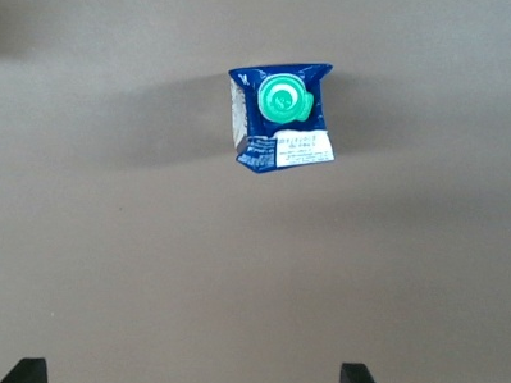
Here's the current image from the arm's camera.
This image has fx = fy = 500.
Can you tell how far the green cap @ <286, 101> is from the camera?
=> Approx. 341 mm
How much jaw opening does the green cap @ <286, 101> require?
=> Approx. 35 mm
